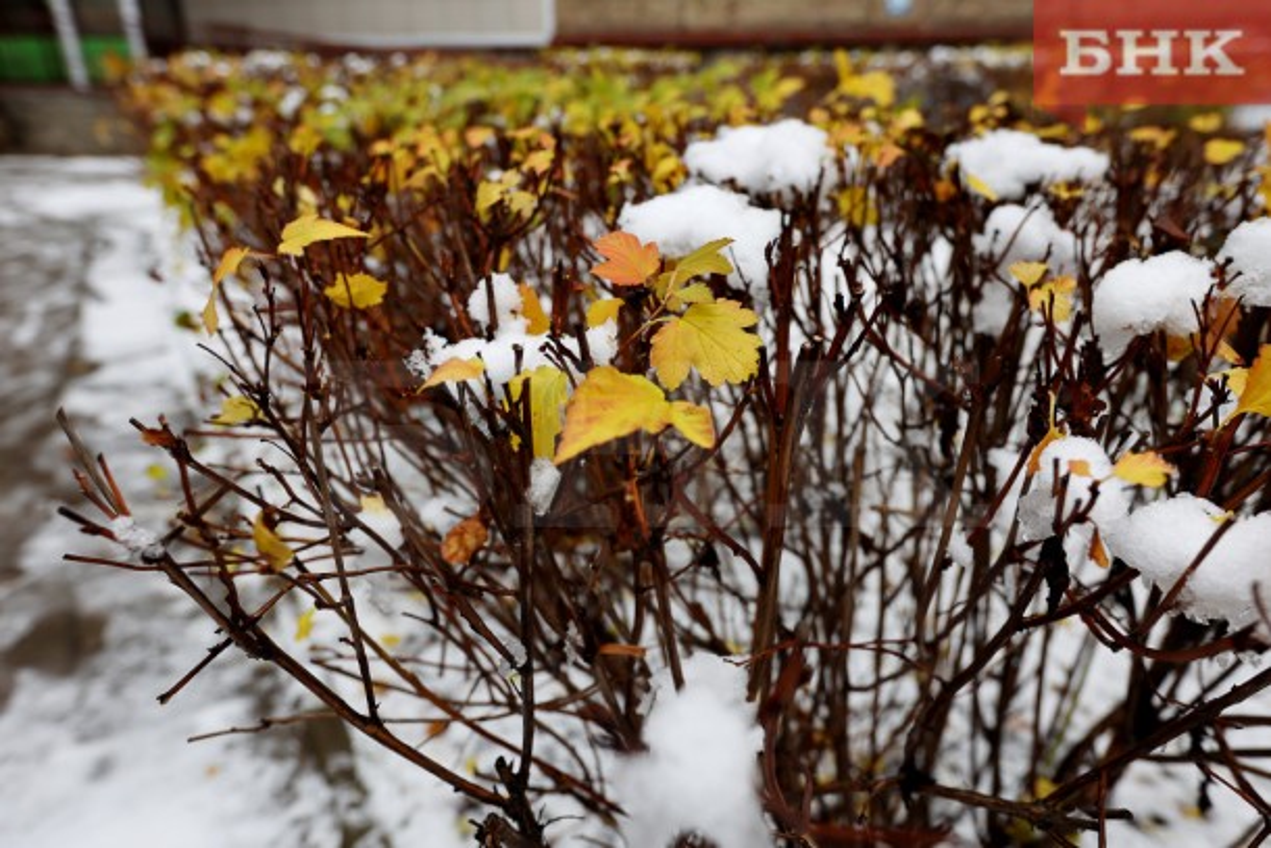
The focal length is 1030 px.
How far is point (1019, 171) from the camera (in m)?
0.649
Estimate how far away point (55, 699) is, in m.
0.926
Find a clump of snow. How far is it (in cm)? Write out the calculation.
Location: (1024, 161)
Edge pixels: (944, 155), (1107, 167)
Apparent size = sqrt((1107 - 944)**2 + (167 - 155)**2) = 163 px
Physical size ~ 10.5 cm
Distance from the camera = focal length * physical size / apparent size = 1030 * 10.5 / 163 = 66.3 cm
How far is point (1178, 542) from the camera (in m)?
0.368
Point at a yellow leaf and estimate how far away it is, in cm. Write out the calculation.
Location: (626, 413)
Edge pixels: (565, 413), (709, 413)
Apparent size = 709 - 565 = 144 px
Physical size ~ 5.2 cm
Distance from the camera = focal length * physical size / apparent size = 1030 * 5.2 / 144 = 37.2 cm
